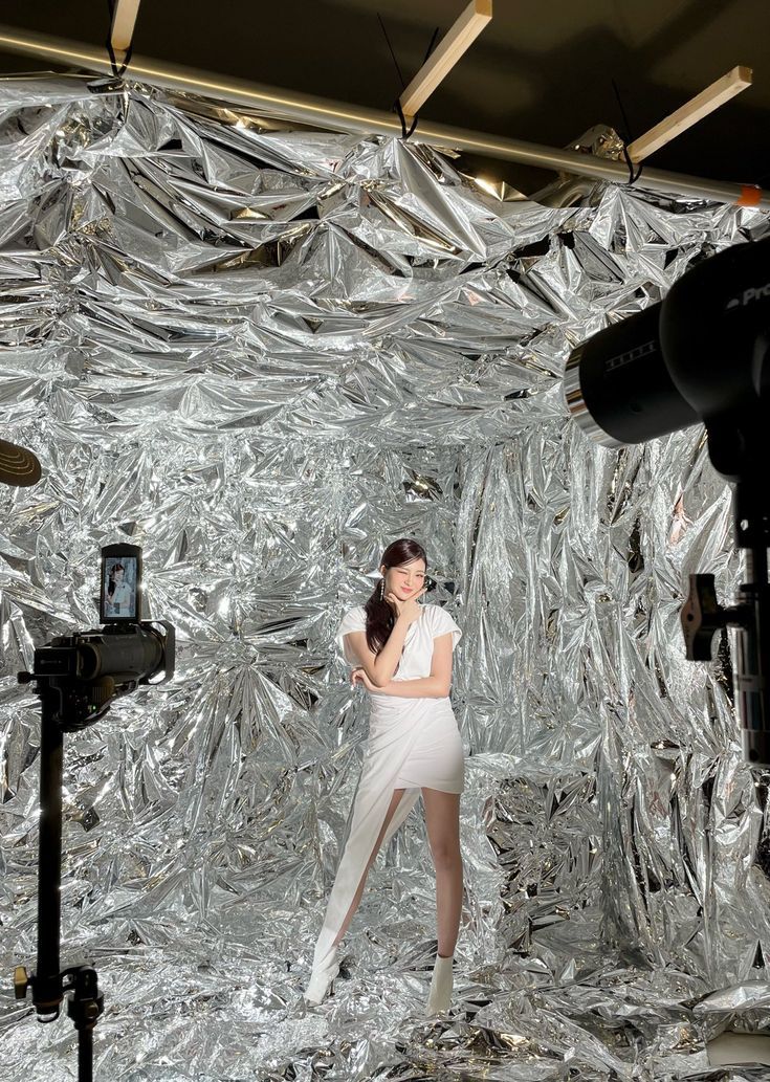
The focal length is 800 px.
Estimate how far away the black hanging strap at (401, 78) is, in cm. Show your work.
Edges: (434, 30), (410, 137)
Physical size ≈ 17.9 cm
Size in pixels = √((434 - 410)² + (137 - 30)²) = 110 px
Depth = focal length · physical size / size in pixels = 800 · 17.9 / 110 = 130.2 cm
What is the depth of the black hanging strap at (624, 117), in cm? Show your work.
Edges: (612, 78), (635, 180)
Physical size ≈ 19.4 cm
Size in pixels = √((635 - 612)² + (180 - 78)²) = 105 px
Depth = focal length · physical size / size in pixels = 800 · 19.4 / 105 = 147.8 cm
